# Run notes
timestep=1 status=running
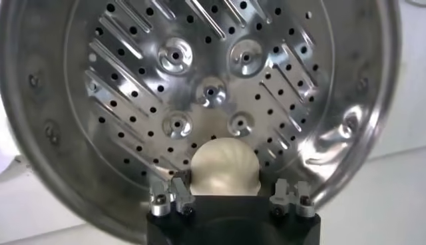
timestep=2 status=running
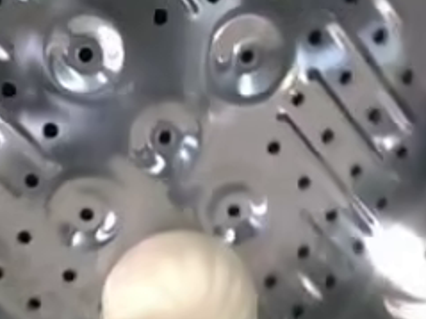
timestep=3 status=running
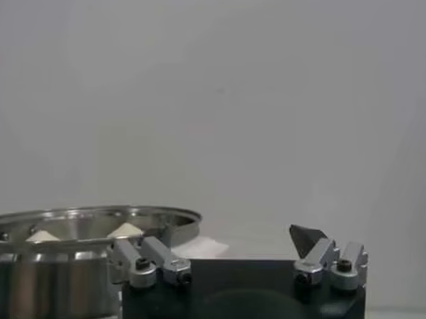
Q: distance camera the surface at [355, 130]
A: Roughly 23.9 inches from the viewpoint.
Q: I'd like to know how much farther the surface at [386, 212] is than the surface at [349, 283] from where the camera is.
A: The surface at [386, 212] is 17.7 inches farther back.
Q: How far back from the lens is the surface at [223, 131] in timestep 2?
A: It's 11.3 inches away.
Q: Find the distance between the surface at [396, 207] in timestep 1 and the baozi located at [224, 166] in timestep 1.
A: ~19.5 inches
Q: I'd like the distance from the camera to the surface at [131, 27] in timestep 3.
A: Close to 28.0 inches.
